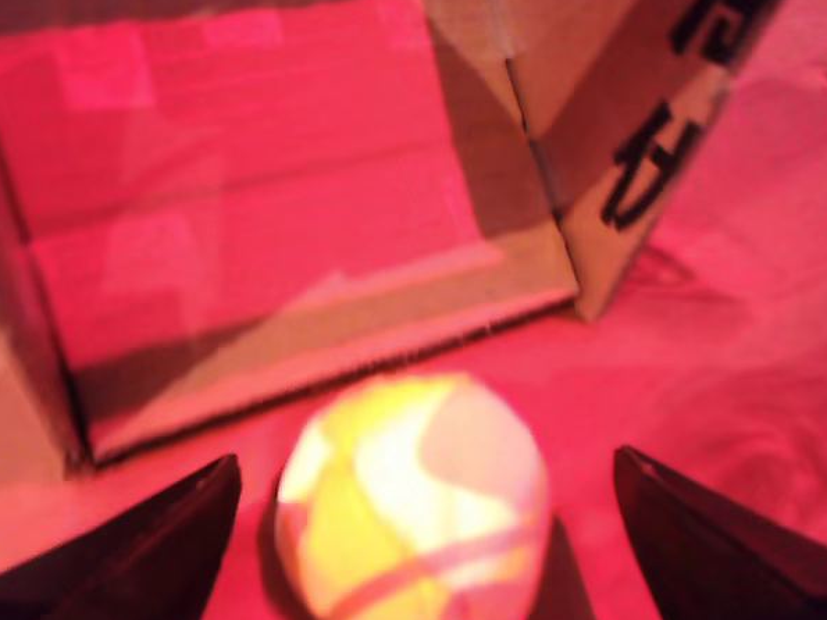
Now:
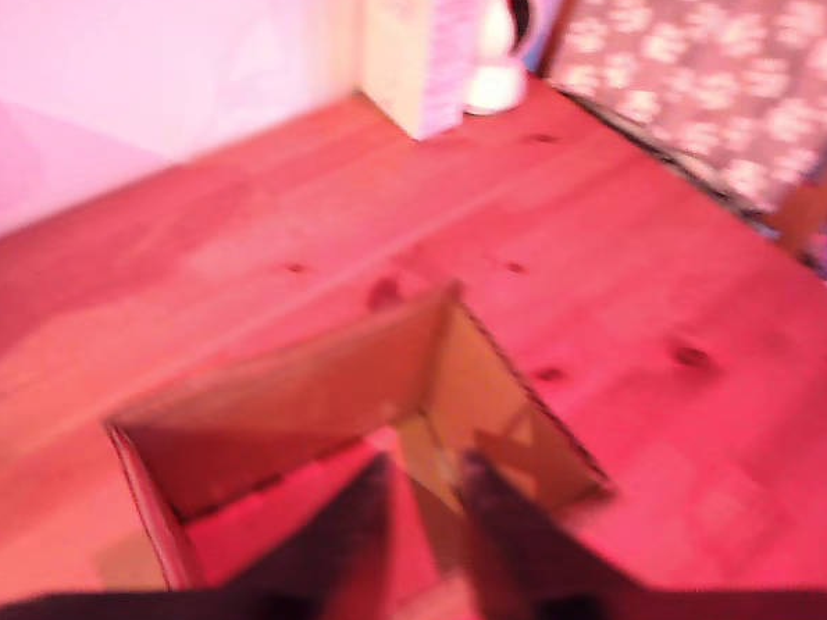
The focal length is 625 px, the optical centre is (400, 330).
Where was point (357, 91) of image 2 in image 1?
out of view
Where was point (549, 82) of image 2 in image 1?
out of view
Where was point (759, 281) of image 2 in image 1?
out of view
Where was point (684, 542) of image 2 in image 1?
out of view
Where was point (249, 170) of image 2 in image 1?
out of view
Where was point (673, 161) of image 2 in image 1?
out of view
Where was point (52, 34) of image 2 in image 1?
out of view
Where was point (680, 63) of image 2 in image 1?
out of view
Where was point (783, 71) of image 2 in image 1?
out of view
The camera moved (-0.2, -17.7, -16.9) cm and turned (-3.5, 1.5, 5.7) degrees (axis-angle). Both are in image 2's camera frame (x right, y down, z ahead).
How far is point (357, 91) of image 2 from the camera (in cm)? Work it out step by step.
Match in image 1: out of view, so can't triangulate
Estimated depth ≈ 61.6 cm
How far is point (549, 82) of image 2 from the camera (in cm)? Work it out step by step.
Match in image 1: out of view, so can't triangulate
Estimated depth ≈ 65.4 cm
